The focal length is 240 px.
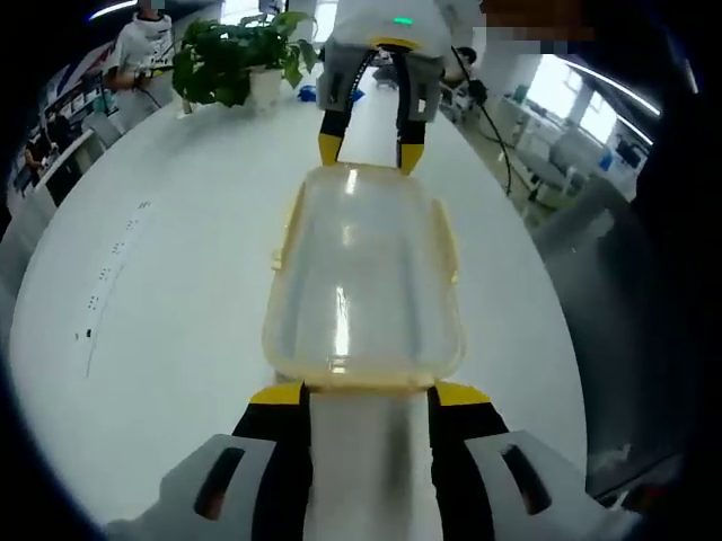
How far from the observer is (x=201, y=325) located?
6.57 inches

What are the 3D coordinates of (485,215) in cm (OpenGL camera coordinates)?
(17.2, 8.0, -31.7)

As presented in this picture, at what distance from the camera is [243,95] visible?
0.37 metres

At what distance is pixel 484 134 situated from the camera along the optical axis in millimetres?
2919

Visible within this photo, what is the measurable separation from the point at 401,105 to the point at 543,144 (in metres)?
2.07

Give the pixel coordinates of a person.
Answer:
[141,41]

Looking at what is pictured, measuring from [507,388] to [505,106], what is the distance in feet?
12.20

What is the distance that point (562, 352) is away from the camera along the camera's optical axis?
0.20 m

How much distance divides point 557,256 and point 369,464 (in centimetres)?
37.0

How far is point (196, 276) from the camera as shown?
0.627ft

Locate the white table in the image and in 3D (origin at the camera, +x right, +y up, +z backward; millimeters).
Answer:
(169, 293), at (-196, -23, -174)

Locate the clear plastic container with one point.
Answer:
(361, 271)

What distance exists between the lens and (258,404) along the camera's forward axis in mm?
78

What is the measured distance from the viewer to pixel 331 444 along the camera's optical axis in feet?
0.44

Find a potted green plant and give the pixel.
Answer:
[231, 55]

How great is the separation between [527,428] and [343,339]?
0.20 metres

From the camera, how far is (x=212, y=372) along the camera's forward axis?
0.484ft

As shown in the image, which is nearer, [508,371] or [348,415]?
[348,415]

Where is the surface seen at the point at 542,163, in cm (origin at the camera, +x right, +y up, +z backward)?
(137.4, 83.9, -138.8)

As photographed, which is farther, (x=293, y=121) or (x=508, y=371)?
(x=293, y=121)

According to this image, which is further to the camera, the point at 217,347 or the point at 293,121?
the point at 293,121
